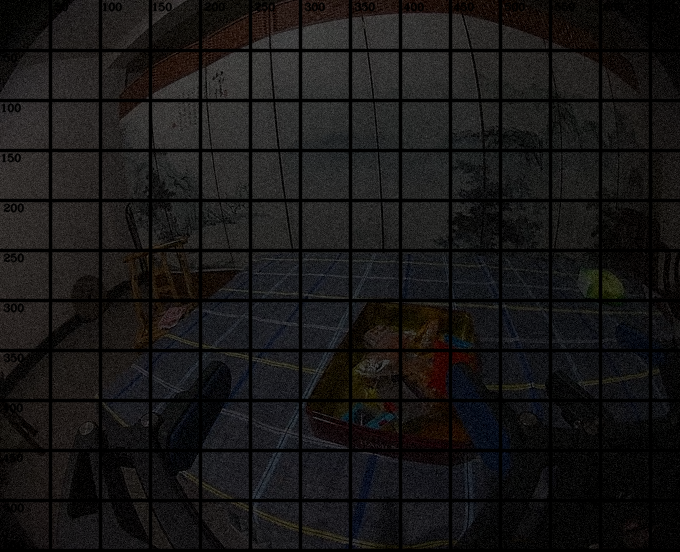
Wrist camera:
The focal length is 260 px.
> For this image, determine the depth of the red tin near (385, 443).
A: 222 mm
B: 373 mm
A
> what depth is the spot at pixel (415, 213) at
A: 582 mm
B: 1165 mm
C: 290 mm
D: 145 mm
B
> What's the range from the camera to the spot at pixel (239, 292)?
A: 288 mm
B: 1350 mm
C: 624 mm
C
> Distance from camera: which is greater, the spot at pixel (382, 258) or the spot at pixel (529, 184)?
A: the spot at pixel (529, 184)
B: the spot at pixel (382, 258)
A
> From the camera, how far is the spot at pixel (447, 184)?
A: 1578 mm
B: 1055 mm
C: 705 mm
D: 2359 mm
B
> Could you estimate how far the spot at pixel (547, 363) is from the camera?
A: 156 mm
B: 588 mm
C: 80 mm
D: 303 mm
D
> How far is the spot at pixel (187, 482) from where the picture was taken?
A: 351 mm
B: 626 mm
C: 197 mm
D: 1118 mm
C
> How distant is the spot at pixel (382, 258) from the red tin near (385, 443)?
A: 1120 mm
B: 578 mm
B
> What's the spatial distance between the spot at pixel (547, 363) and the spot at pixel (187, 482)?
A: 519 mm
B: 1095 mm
A
